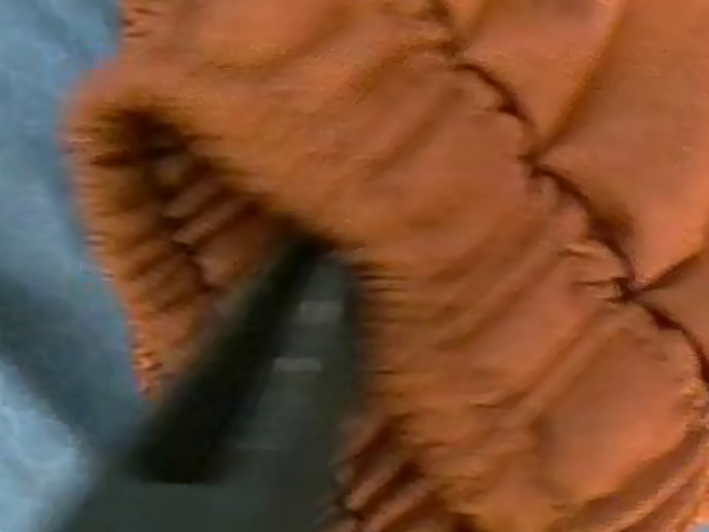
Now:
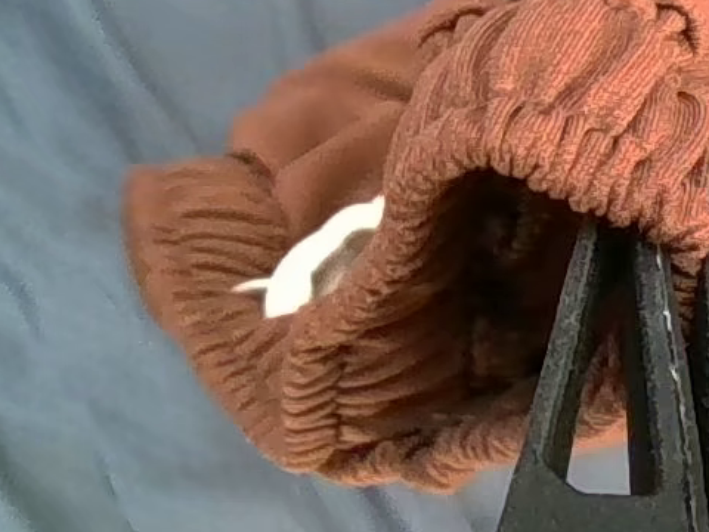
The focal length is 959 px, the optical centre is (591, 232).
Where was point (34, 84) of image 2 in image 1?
out of view
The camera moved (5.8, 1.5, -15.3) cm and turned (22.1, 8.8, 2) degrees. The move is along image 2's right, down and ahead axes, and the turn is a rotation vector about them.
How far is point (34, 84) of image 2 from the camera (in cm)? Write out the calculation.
In image 1: out of view, so can't triangulate
Depth ≈ 32.7 cm
